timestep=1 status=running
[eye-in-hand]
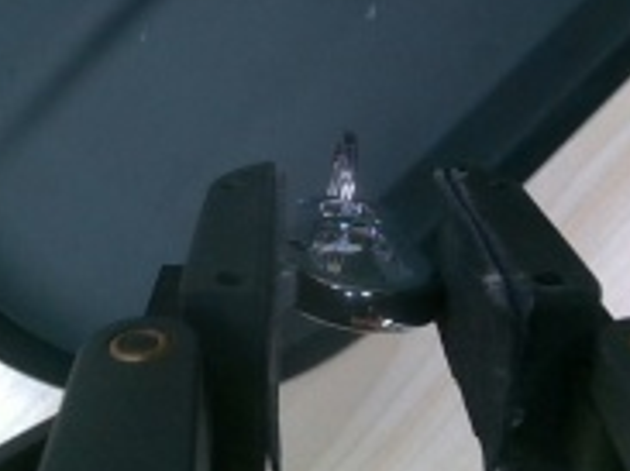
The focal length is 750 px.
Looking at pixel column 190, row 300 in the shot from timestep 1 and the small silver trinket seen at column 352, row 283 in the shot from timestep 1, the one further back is the small silver trinket seen at column 352, row 283 in the shot from timestep 1.
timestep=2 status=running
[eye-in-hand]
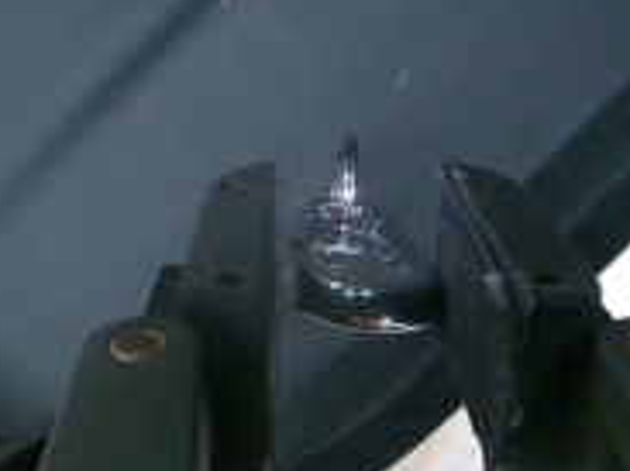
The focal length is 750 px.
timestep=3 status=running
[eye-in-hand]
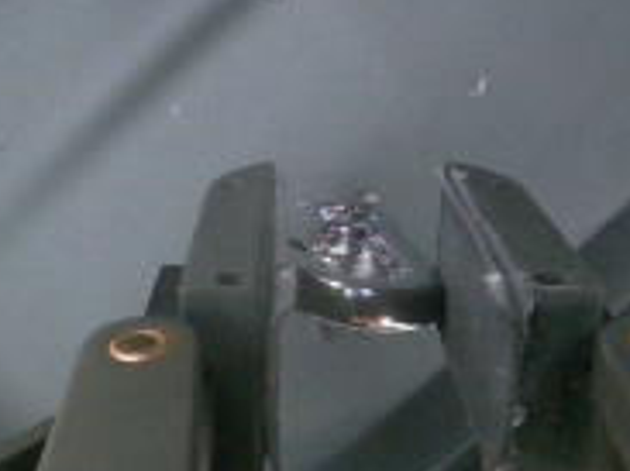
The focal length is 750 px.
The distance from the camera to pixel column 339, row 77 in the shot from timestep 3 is 16cm.
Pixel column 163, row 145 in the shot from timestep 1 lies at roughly 21cm from the camera.
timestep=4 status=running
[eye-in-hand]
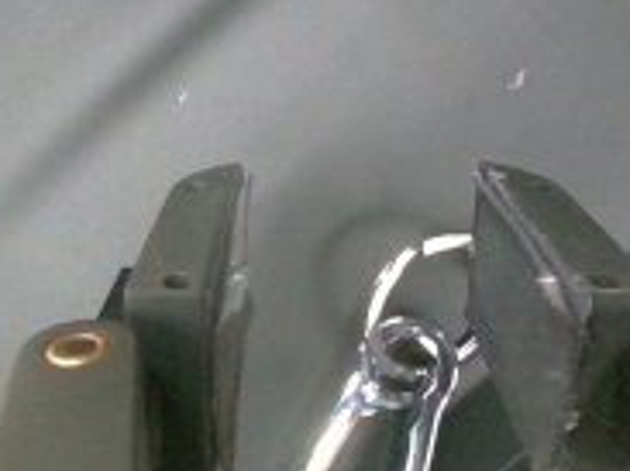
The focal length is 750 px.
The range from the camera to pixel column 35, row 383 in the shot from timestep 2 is 18cm.
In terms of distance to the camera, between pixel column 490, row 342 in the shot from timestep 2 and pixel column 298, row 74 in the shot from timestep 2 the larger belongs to pixel column 298, row 74 in the shot from timestep 2.
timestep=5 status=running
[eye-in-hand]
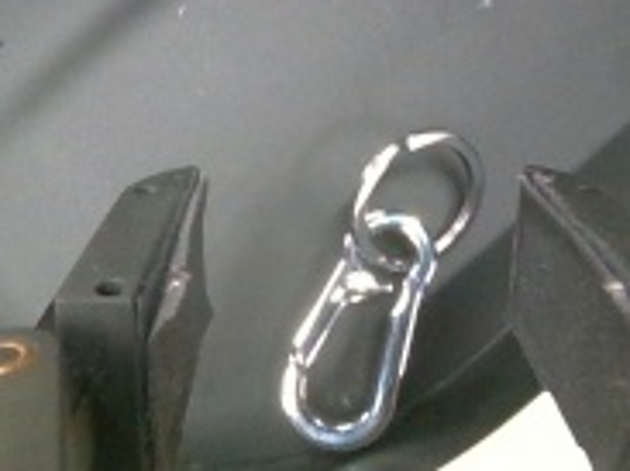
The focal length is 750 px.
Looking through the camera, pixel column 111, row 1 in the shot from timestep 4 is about 14cm away.
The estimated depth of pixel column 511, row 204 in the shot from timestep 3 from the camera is 9cm.
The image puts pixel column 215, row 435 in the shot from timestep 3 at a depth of 8cm.
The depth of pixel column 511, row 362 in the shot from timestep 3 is 8cm.
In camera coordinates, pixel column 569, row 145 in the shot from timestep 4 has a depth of 15cm.
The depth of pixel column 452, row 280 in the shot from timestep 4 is 15cm.
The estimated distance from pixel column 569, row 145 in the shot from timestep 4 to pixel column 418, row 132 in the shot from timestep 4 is 3cm.
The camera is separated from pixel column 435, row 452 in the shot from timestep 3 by 16cm.
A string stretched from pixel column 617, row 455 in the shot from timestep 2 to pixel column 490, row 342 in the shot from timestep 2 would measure 2cm.
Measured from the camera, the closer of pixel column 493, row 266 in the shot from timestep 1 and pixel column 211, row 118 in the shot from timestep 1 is pixel column 493, row 266 in the shot from timestep 1.
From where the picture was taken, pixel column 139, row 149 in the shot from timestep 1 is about 21cm away.
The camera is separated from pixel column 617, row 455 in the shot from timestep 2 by 7cm.
